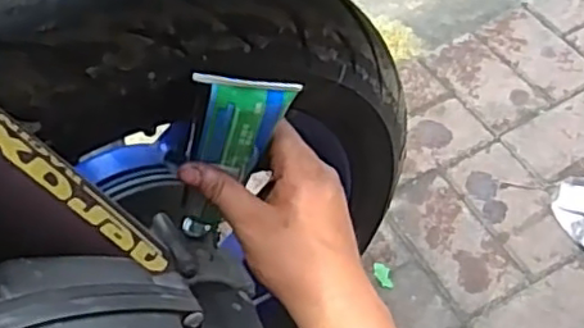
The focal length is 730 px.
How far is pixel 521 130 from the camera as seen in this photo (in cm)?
103.5

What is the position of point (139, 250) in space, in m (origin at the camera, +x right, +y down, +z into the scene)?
(-0.090, 0.051, 0.437)

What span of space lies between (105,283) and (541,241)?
2.295ft

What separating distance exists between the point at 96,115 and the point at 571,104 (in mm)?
797

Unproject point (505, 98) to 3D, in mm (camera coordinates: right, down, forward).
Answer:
(314, -97, 1070)

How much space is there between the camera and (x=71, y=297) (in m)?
0.34

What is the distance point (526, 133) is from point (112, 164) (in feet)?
2.09

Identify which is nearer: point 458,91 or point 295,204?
point 295,204

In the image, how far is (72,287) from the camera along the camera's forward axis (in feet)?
1.13

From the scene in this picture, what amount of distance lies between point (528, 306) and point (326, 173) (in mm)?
502

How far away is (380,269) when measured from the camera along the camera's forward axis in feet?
3.03

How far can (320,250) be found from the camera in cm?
45.5

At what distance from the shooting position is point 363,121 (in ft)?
1.93

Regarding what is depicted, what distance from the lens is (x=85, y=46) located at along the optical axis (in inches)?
16.67

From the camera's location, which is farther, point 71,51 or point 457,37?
point 457,37

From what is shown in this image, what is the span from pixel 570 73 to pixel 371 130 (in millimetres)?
600

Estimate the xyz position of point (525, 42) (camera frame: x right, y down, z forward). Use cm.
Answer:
(36.4, -18.9, 113.2)

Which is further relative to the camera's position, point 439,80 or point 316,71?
point 439,80

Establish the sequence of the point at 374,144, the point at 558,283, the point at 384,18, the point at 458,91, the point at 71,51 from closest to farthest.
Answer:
the point at 71,51
the point at 374,144
the point at 558,283
the point at 458,91
the point at 384,18

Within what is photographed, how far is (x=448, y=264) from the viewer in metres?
0.92

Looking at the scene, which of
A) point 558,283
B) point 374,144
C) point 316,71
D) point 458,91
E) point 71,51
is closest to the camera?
point 71,51

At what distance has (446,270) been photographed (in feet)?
3.01

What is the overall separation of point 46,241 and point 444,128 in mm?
765
